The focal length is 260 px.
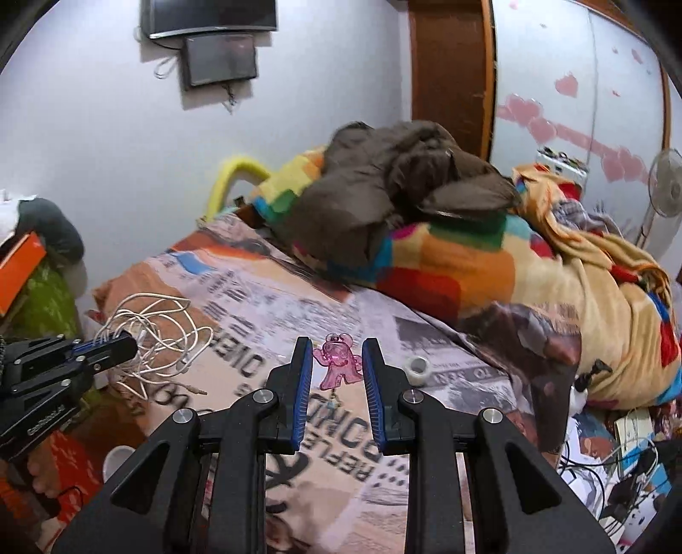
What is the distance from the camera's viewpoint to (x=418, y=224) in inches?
19.26

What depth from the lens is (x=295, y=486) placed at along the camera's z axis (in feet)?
0.757

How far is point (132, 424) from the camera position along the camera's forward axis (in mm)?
387

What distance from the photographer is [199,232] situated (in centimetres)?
71.1

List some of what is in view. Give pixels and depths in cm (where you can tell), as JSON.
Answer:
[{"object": "cable", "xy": [157, 336]}, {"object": "bedsheet", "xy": [256, 307], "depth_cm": 46.1}, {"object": "fan", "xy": [665, 183]}]

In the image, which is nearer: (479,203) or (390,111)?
(479,203)

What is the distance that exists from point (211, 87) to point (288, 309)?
4.106 ft

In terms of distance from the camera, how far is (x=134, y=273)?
48.9 centimetres

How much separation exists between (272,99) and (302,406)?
1.643 meters

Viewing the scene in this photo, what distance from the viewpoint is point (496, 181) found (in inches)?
17.23

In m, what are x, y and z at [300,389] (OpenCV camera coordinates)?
(-0.011, 0.036, 0.083)

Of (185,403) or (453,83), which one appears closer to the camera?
(185,403)

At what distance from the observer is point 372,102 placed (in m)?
1.899

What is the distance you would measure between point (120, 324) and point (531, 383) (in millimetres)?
764

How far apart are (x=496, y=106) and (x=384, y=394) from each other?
209.8cm

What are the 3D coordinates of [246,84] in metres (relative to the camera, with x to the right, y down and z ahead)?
(-0.465, -1.074, 1.074)

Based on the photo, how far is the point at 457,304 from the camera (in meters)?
0.422

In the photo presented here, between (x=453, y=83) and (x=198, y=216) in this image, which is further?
(x=453, y=83)
